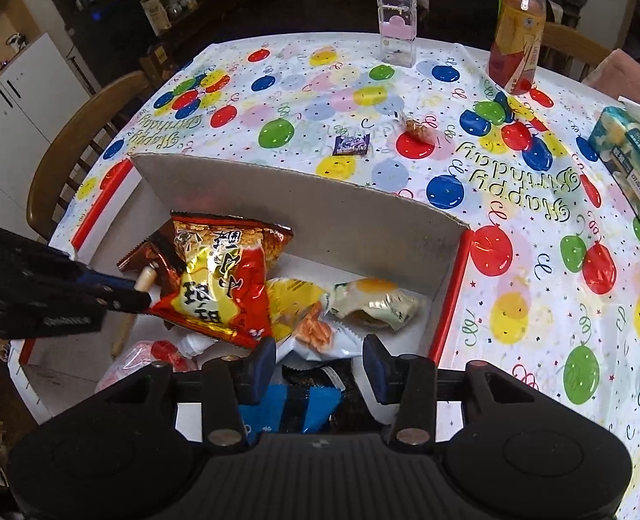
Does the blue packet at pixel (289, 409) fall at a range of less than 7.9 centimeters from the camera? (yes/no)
no

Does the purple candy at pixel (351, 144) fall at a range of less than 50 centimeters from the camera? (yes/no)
yes

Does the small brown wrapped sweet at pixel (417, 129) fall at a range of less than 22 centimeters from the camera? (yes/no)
no

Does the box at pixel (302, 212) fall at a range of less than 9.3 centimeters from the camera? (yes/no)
no

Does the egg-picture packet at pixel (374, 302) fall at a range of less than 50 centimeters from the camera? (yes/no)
yes

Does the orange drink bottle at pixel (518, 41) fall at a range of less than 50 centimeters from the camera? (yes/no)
yes

